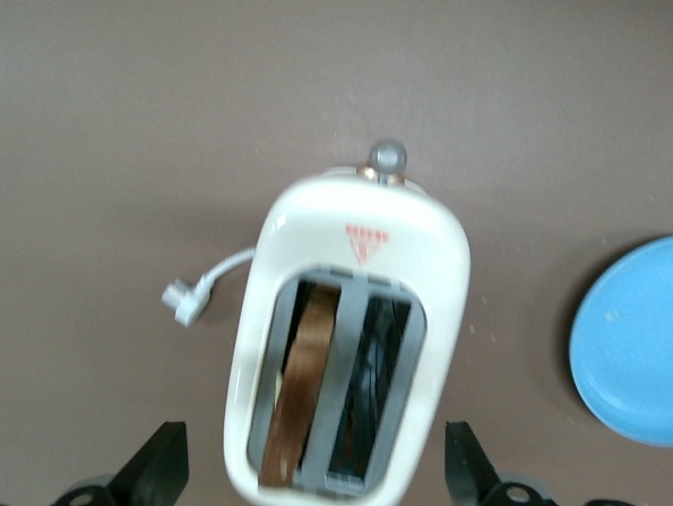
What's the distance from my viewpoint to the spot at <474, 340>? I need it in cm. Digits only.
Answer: 41.2
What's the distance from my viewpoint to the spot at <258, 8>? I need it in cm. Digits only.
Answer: 37.3
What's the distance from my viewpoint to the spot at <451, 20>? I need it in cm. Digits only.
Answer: 36.4
